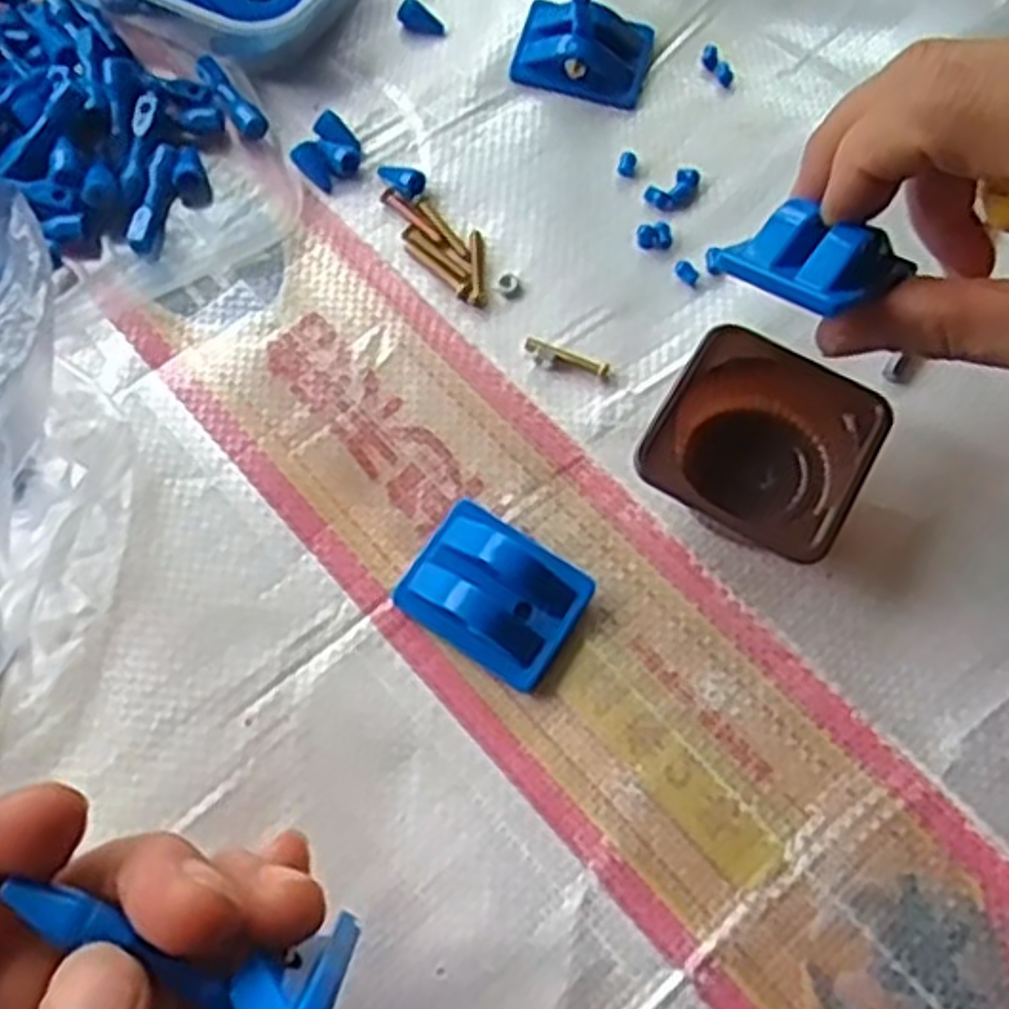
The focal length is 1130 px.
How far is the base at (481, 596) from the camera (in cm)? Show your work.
Opposite edges: (424, 546), (567, 641)
Physical span ≈ 4.5 cm
Span in pixels = sqrt((567 - 424)^2 + (641 - 546)^2) = 172 px
Depth = focal length * physical span / span in pixels = 1130 * 4.5 / 172 = 29.6 cm
